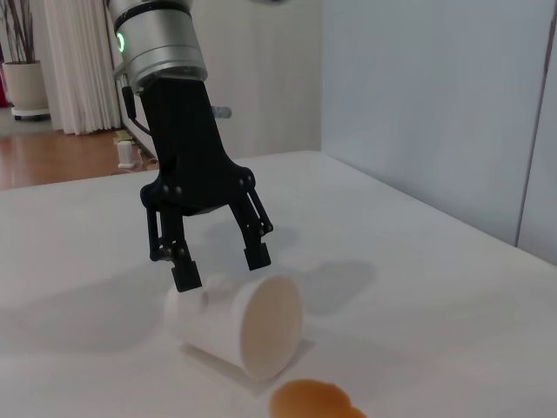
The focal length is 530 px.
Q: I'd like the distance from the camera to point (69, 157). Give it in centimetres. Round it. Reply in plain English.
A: Looks like 281 centimeters.
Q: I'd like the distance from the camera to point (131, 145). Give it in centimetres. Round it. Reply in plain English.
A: Looks like 263 centimeters.
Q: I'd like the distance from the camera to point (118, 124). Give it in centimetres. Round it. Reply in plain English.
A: Looks like 334 centimeters.
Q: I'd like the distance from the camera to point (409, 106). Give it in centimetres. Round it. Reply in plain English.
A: Looks like 66 centimeters.
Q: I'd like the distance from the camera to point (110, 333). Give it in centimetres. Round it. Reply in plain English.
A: Looks like 41 centimeters.
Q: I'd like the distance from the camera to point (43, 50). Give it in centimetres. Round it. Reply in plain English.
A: Looks like 319 centimeters.
